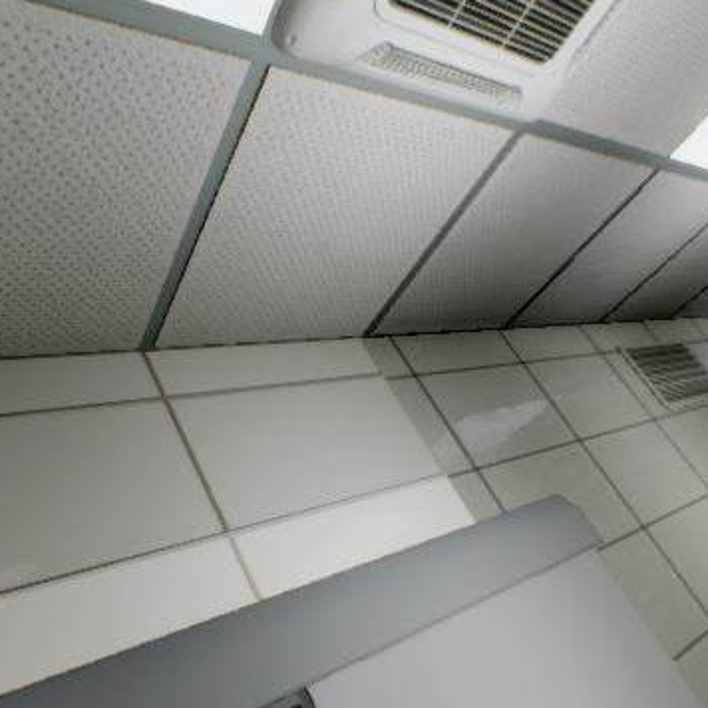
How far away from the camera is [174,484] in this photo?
1.80m

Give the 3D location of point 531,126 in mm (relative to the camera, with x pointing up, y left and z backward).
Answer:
(703, -557, -2247)

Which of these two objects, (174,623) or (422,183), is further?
(422,183)

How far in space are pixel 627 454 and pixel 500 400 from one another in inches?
31.9

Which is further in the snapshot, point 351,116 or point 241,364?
point 241,364

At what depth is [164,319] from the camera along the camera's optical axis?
6.60 ft

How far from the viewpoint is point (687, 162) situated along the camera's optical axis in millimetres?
2989

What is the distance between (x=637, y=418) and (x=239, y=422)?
2.45 meters

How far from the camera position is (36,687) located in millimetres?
1179

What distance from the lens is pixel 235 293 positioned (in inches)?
82.1

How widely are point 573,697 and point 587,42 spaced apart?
6.27 ft

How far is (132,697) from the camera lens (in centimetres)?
122

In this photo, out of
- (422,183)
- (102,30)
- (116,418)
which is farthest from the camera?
(422,183)

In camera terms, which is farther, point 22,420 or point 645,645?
point 645,645

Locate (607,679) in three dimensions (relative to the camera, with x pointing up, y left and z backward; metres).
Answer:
(-1.09, -0.84, -2.04)

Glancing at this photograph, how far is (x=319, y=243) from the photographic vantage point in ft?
6.94

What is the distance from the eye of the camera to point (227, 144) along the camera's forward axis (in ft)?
5.43

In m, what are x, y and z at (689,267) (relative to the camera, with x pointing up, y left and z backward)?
(0.47, -1.99, -4.13)

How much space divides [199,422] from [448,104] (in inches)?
46.5

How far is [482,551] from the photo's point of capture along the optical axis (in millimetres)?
2077

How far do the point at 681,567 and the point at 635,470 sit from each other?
53cm

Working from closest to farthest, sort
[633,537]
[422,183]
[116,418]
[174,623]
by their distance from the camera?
[174,623] → [116,418] → [422,183] → [633,537]

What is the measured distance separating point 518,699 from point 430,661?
315mm
